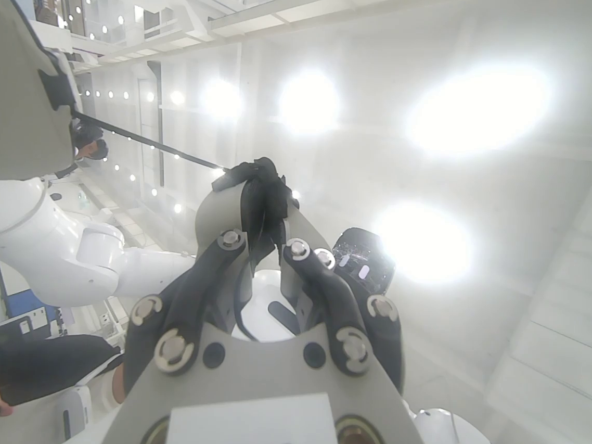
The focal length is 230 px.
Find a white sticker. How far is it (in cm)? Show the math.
Pixel: (290, 431)
Endpoints: (168, 429), (334, 429)
Span in pixels = 334 - 168 = 166 px
Actual span ~ 3.4 cm
Depth = focal length * actual span / span in pixels = 230 * 3.4 / 166 = 4.7 cm
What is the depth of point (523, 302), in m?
3.370
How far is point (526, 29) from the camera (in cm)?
266.9
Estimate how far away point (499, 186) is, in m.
3.171
